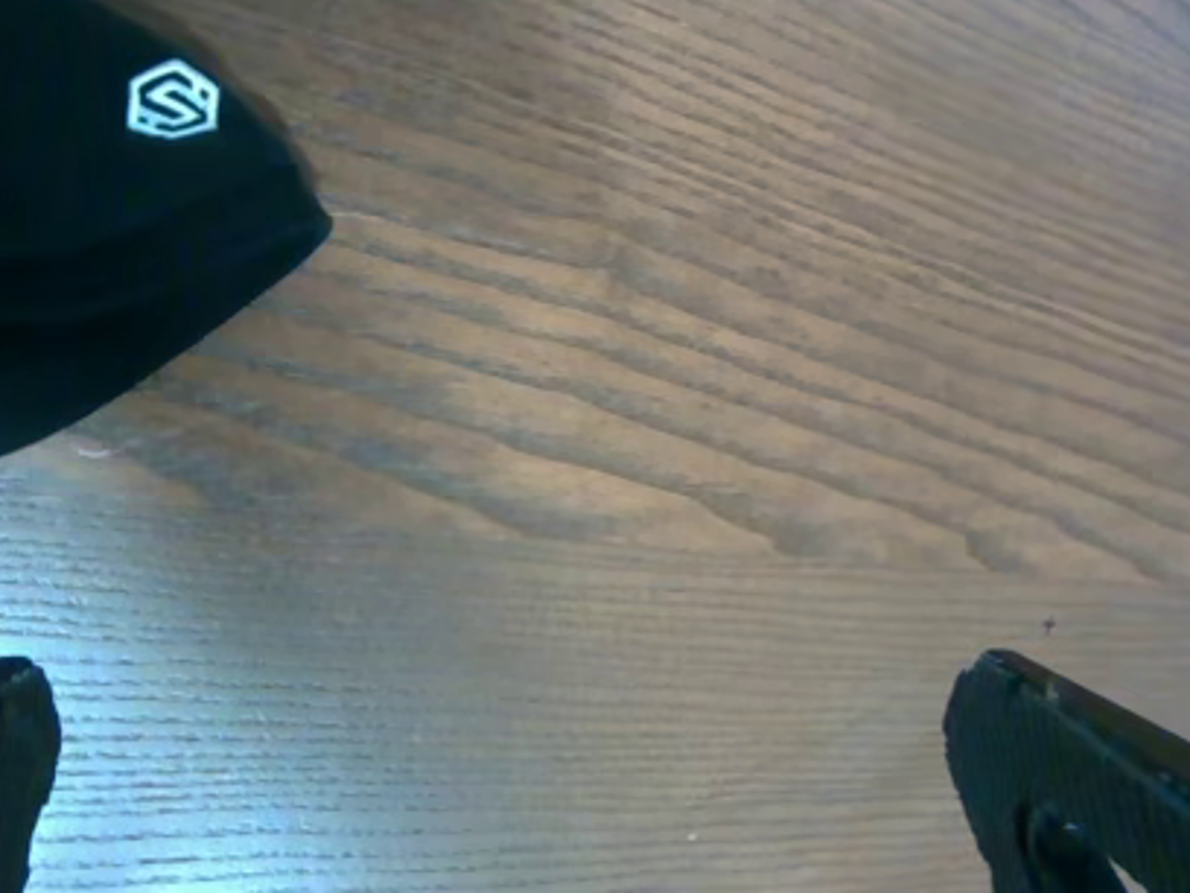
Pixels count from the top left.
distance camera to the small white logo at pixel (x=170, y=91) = 190 millimeters.
